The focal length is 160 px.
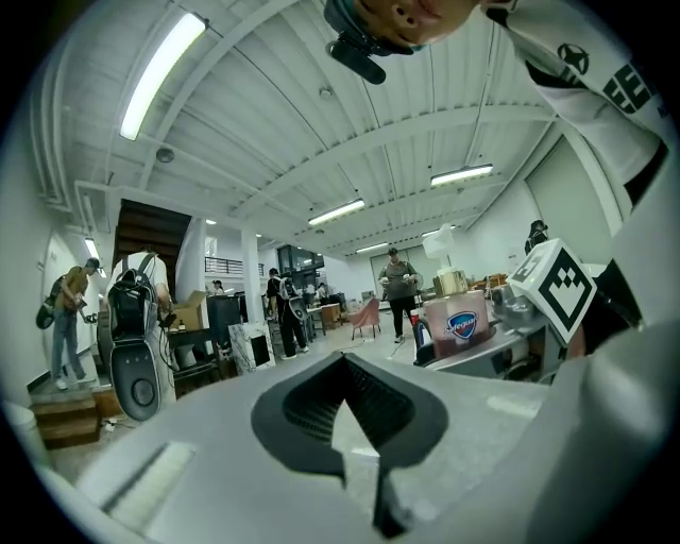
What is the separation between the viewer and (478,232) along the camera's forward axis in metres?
4.131

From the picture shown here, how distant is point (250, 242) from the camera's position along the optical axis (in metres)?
2.769

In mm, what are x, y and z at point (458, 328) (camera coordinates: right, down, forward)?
(117, 55, 136)

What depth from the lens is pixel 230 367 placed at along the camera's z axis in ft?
6.077

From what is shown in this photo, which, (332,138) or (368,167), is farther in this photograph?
(368,167)

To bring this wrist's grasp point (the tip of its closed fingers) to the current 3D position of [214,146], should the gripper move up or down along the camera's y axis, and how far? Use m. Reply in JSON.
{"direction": "up", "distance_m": 1.512}

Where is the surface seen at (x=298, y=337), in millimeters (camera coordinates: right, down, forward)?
(-801, 1162, 2792)

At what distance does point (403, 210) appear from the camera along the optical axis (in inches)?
145.77

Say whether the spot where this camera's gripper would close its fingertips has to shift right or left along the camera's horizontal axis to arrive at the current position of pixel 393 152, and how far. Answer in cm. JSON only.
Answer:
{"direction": "right", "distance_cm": 73.3}

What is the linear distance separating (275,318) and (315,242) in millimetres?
2365

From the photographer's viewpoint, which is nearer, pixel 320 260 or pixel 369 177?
pixel 369 177

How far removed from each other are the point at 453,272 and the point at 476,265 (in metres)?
6.012

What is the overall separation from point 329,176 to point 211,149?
1666 mm

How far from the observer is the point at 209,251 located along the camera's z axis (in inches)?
239.80

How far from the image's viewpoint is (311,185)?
241.6 cm

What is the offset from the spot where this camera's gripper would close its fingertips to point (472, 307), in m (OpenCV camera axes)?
(0.125, -0.019, 0.026)

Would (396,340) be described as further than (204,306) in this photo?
Yes

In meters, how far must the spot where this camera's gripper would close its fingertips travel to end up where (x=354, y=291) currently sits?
4.650

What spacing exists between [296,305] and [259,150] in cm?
243.1

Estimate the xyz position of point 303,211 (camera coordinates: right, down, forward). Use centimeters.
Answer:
(-79.1, -129.2, 315.4)

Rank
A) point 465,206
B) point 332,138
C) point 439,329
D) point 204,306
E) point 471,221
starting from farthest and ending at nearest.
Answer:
point 471,221 → point 465,206 → point 204,306 → point 332,138 → point 439,329

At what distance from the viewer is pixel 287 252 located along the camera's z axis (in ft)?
16.726

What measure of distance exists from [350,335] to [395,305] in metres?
1.469

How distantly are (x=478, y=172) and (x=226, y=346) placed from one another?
4900 millimetres

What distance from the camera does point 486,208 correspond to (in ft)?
11.349

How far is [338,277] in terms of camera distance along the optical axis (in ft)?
15.950

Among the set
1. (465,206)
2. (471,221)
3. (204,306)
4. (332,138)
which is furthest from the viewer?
(471,221)
